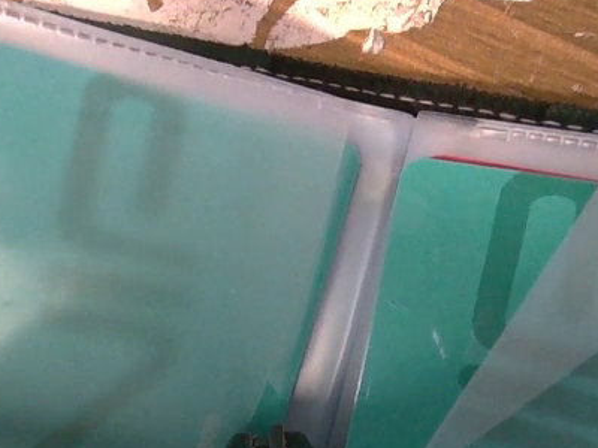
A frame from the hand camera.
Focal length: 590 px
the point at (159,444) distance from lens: 0.09 meters.
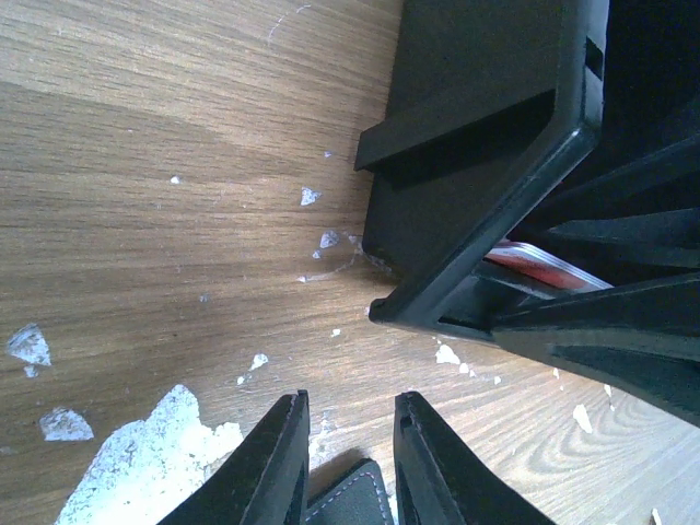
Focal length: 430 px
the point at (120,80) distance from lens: 0.11 meters.
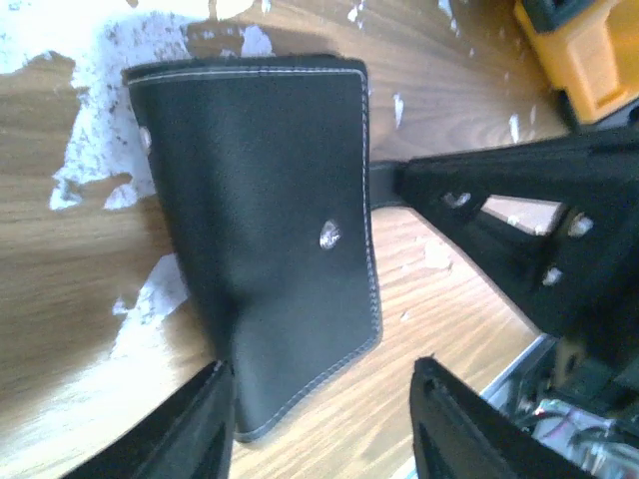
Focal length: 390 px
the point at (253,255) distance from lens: 0.11 meters.
